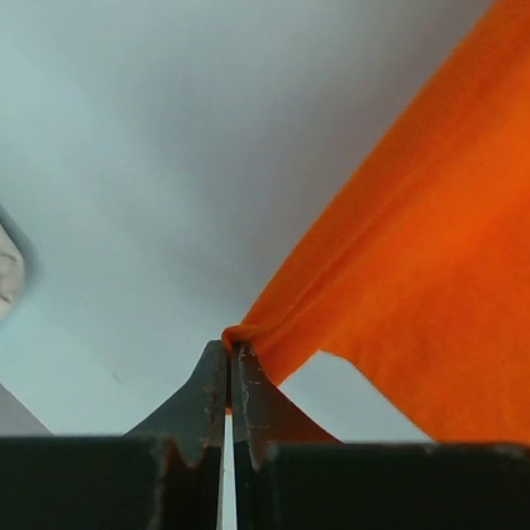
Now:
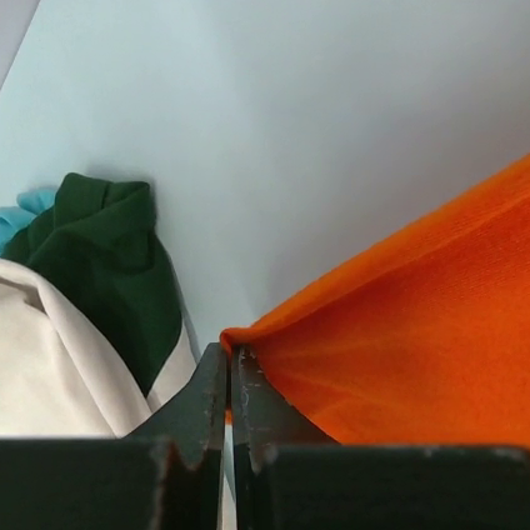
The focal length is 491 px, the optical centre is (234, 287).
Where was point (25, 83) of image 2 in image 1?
out of view
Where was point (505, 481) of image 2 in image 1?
on the gripper
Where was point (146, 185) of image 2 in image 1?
out of view
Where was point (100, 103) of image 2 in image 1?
out of view
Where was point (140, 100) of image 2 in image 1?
out of view
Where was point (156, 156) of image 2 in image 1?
out of view
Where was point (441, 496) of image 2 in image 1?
on the gripper
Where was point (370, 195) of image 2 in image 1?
out of view
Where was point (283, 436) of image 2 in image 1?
on the gripper
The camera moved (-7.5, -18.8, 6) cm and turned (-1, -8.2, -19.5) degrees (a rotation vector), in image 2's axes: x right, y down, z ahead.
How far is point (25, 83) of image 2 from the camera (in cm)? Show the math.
Same point in image 1: out of view, so can't triangulate
Depth by eye ≈ 26.7 cm
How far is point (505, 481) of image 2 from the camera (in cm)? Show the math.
Same point in image 1: it moves with the camera, so can't triangulate
Depth by eye ≈ 3.3 cm
